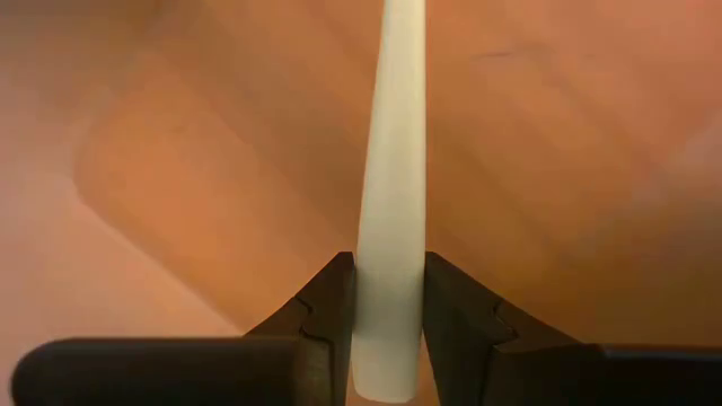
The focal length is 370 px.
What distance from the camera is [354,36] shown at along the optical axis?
0.395 feet

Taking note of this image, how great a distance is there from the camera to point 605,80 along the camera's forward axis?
0.382 ft

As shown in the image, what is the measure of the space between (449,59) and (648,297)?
0.107 meters

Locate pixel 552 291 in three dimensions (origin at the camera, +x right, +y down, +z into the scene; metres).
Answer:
(0.070, 0.031, 0.131)

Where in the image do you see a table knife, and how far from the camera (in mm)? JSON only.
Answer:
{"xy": [392, 226], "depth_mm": 93}

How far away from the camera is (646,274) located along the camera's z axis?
12.5 centimetres

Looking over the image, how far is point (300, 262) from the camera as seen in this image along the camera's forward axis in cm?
14.1

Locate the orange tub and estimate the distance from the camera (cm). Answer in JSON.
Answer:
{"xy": [169, 169], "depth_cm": 13.8}

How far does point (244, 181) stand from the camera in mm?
136

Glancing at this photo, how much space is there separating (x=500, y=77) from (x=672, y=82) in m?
0.053

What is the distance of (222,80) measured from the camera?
129mm

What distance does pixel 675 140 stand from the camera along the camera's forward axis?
0.118 meters

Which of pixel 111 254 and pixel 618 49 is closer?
pixel 618 49

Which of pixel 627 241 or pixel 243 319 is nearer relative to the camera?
pixel 627 241

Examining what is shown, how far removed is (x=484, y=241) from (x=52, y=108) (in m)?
0.169

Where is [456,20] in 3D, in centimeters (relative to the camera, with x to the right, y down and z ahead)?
(3.1, -5.9, 11.6)

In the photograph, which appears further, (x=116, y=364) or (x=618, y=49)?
(x=618, y=49)

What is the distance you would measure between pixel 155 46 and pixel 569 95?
142 millimetres

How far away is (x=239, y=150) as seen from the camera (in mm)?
134
